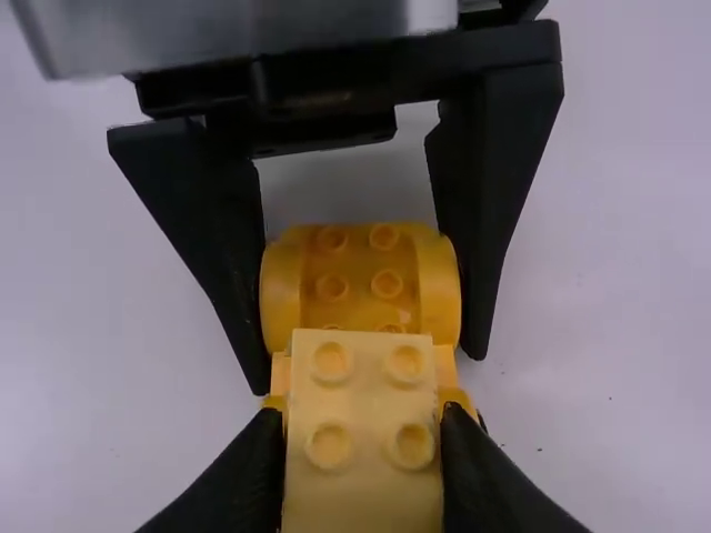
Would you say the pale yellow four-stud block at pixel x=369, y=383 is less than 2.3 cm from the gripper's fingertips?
Yep.
